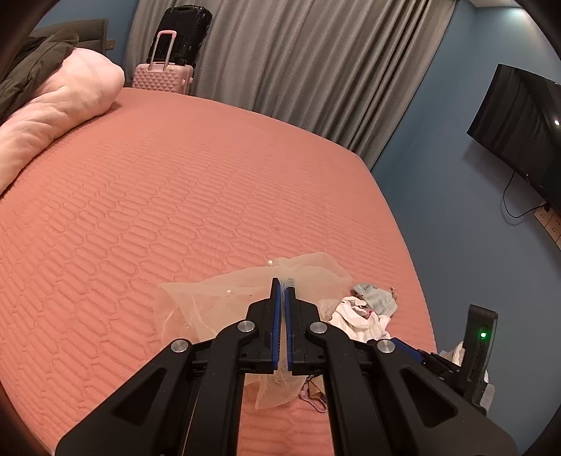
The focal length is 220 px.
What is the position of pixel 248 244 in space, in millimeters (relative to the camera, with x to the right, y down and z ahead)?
(-68, 29, 400)

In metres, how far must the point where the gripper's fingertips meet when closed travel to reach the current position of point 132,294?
0.255

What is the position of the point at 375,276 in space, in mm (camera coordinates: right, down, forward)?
(206, 109, 455)

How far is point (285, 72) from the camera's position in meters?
1.271

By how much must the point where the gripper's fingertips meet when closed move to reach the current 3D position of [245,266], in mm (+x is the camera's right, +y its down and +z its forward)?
(-66, 29, 230)

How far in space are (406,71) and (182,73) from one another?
1651mm

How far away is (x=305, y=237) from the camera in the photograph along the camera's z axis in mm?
470

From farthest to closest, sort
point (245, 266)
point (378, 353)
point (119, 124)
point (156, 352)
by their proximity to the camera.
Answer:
point (119, 124) > point (245, 266) > point (156, 352) > point (378, 353)

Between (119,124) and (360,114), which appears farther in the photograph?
(360,114)

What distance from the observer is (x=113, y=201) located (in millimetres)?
341

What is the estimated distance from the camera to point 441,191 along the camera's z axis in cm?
102.7

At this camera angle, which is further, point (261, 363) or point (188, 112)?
point (188, 112)

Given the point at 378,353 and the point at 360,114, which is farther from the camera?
the point at 360,114

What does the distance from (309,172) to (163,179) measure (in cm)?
48.0

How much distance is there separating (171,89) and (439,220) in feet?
6.380

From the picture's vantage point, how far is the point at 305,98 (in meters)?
1.394

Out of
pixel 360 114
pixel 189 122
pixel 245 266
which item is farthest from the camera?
pixel 360 114

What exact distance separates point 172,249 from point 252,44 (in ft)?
5.103

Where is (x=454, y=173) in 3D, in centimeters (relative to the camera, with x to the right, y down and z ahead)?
(98.1, -32.0, 93.5)

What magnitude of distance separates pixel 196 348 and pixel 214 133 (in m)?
0.794

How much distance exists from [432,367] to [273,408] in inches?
7.82

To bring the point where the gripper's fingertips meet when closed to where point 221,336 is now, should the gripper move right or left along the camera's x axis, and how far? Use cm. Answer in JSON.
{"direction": "left", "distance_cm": 2.4}

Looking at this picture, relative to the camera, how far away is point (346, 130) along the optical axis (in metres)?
1.487

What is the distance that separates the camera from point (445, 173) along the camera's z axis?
1.018m

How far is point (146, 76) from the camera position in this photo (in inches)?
41.39

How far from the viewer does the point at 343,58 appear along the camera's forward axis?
111.0 cm

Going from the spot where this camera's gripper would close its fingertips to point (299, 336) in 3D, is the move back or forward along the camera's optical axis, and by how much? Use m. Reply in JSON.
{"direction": "back", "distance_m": 0.051}
